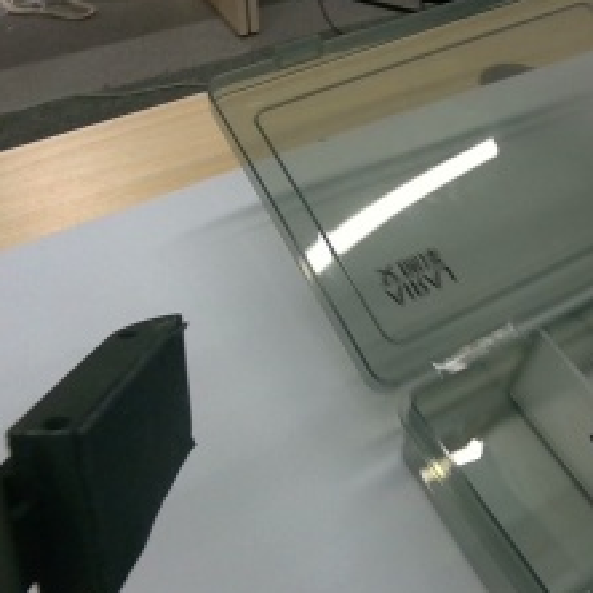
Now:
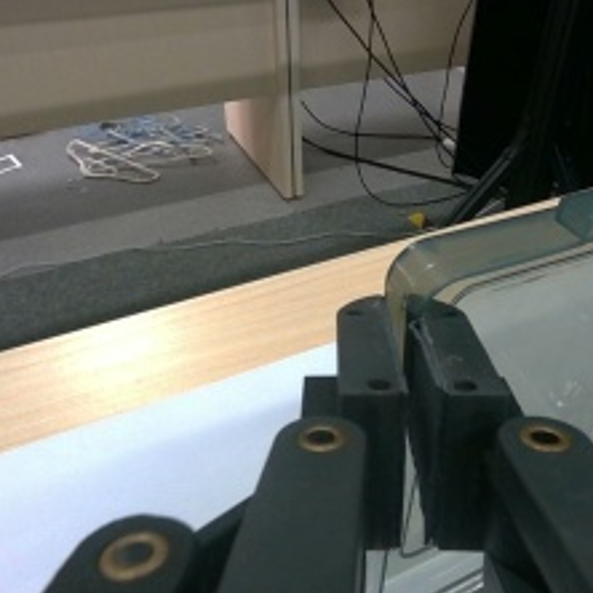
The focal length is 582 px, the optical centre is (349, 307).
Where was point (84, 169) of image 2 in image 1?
[6, 4]
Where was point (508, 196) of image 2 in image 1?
hidden
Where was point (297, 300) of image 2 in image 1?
hidden
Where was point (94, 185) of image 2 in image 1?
[22, 23]
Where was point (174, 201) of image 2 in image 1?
[116, 40]
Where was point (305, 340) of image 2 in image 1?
hidden
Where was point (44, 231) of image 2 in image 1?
out of view
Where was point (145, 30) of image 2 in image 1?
out of view
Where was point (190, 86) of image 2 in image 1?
out of view
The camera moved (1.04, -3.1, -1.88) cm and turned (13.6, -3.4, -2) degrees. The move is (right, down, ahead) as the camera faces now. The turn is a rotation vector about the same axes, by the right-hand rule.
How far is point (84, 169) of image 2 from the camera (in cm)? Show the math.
Same point in image 1: (6, 4)
Lens distortion: small
With the camera's turn undone = (6, 4) rotated by (-13.6, 3.4, 2) degrees = (85, 160)
Shift in y = 160 − 169 = -9 px, too small to triangulate
Estimated depth ≈ 189.1 cm
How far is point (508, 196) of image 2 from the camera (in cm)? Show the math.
Same point in image 1: hidden, so can't triangulate
Estimated depth ≈ 144.9 cm
